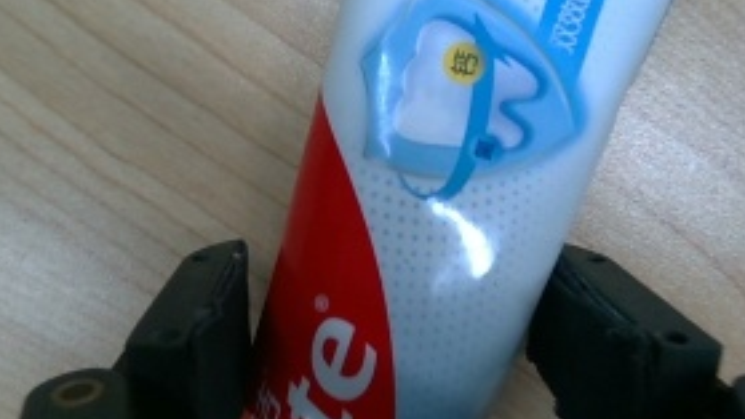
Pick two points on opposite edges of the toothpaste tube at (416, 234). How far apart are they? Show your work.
Real span ≈ 3.4 cm
Endpoints: (298, 183), (540, 289)
Span in pixels = √((540 - 298)² + (289 - 183)²) = 264 px
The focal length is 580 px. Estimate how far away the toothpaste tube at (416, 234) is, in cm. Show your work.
Distance = focal length · real span / span in pixels = 580 · 3.4 / 264 = 7.5 cm
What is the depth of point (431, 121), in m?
0.080
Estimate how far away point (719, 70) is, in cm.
10.1
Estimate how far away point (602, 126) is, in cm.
8.4
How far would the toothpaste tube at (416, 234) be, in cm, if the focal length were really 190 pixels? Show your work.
Distance = focal length · real span / span in pixels = 190 · 3.4 / 264 = 2.4 cm
